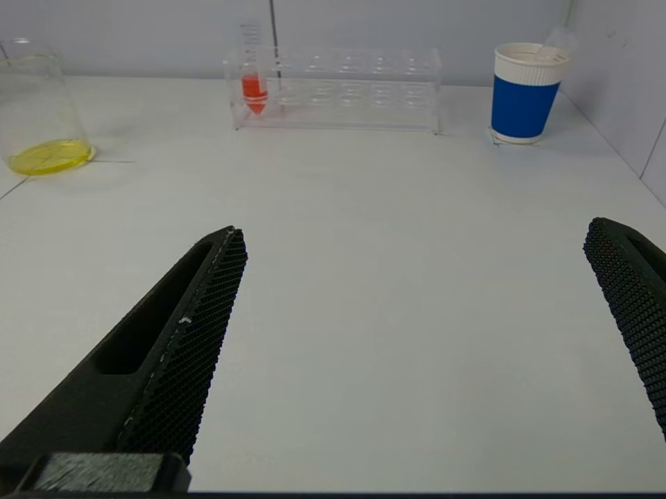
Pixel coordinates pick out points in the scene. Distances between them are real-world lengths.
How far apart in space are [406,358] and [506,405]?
6.1 centimetres

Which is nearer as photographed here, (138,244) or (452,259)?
(452,259)

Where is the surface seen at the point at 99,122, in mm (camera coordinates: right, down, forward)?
(-274, -150, 565)

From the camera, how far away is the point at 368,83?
1.910 feet

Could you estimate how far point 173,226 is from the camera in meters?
0.38

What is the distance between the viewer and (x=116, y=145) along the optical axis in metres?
0.51

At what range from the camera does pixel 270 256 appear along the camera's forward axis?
1.140 ft

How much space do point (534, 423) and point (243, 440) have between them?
0.492 feet

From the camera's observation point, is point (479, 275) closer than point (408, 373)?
No

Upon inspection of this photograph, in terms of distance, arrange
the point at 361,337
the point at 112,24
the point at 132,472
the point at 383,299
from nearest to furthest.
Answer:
1. the point at 132,472
2. the point at 361,337
3. the point at 383,299
4. the point at 112,24

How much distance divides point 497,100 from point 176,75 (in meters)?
0.48

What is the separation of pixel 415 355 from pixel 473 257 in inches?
4.23

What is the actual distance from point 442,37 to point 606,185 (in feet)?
1.11

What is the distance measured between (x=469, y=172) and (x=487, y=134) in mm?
100

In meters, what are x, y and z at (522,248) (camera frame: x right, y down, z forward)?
(0.149, -0.001, 0.342)

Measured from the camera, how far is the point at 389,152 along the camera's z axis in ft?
1.58

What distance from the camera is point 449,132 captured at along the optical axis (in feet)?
1.70

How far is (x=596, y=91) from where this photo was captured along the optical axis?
1.694 ft

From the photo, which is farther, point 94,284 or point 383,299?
point 94,284

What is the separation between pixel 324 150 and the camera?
0.49 m

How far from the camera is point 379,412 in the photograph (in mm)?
237

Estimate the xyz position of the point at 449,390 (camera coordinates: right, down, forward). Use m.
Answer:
(0.065, 0.079, 0.245)

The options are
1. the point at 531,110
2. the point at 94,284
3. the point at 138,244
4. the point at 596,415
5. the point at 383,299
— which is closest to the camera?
the point at 596,415
